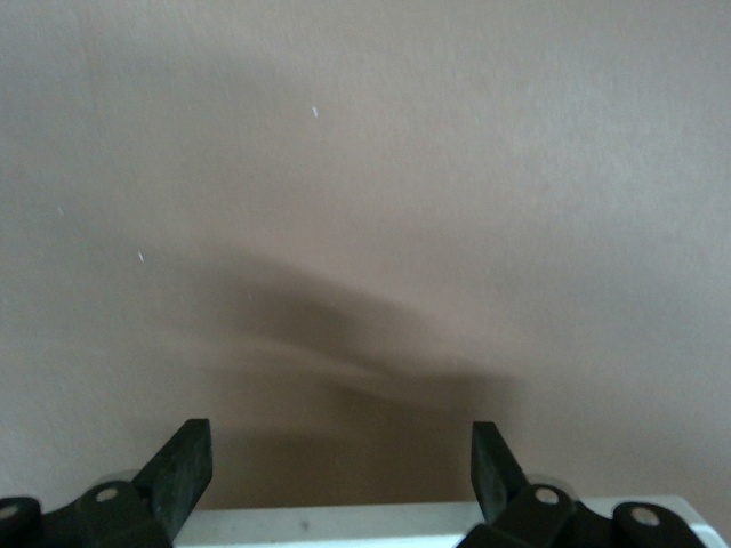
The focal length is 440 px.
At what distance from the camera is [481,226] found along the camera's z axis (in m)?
0.186

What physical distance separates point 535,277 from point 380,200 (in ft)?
0.252

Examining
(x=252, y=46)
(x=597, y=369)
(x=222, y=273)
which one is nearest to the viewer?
(x=252, y=46)

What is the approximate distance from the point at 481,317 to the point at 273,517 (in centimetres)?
11.8

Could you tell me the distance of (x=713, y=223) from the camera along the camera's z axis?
0.189m

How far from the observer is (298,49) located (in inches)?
6.35

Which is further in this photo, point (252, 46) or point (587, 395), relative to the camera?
point (587, 395)

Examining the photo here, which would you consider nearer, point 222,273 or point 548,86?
point 548,86

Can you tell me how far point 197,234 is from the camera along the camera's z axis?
0.184 metres

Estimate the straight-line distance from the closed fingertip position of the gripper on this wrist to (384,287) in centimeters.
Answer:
6.8

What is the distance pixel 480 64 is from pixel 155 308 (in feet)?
0.549

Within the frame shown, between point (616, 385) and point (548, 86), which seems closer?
point (548, 86)

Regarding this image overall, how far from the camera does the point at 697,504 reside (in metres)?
0.245

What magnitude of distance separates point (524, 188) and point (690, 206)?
0.238 feet

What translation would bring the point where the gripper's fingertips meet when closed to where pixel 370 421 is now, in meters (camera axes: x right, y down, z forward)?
(0.011, 0.009, 0.055)

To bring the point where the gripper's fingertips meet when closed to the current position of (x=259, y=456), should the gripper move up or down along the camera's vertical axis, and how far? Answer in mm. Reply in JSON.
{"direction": "down", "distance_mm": 28}

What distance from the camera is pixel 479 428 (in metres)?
0.143

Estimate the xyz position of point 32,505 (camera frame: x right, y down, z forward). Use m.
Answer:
(-0.077, 0.052, 0.101)

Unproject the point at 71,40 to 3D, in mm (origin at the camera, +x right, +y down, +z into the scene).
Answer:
(-107, -86, 158)

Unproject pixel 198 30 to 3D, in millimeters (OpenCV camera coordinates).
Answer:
(-61, -89, 158)

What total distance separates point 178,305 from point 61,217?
2.28 inches

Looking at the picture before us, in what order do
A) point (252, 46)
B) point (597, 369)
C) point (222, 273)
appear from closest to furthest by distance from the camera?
point (252, 46) → point (222, 273) → point (597, 369)

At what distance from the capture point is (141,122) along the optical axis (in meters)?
0.168

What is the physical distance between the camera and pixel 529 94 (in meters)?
0.169

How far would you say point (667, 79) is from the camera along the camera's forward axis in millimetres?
168

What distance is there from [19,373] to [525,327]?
23.5 centimetres

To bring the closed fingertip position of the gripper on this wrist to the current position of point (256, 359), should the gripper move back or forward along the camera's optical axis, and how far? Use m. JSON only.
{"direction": "forward", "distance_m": 0.040}
